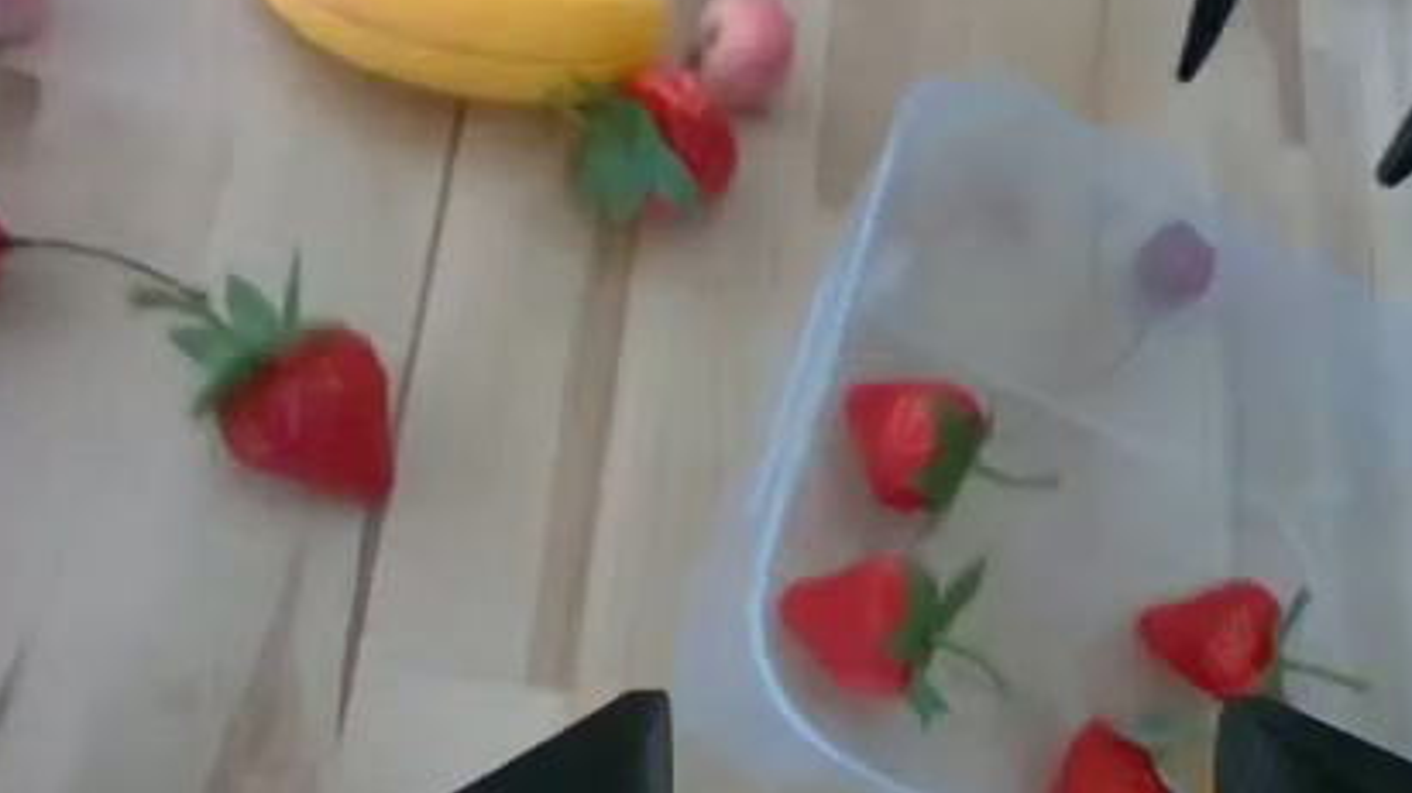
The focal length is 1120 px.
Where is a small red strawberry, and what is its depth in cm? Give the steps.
Pixel: (657, 142)
Edges: (574, 158), (733, 129)
Span in pixels = sqrt((733 - 574)^2 + (158 - 129)^2) = 162 px
True span ≈ 3.8 cm
Distance from the camera = focal length * true span / span in pixels = 1120 * 3.8 / 162 = 26.3 cm
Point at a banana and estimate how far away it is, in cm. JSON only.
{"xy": [468, 8], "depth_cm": 23.4}
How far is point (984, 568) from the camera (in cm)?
28.7
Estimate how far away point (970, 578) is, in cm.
26.3
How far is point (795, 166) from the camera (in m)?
0.29
